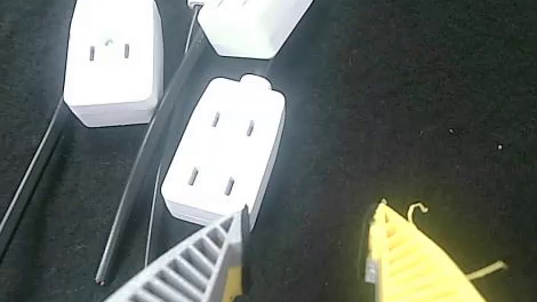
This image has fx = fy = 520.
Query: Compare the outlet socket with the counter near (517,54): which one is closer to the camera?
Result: the outlet socket
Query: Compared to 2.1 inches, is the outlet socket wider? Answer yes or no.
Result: no
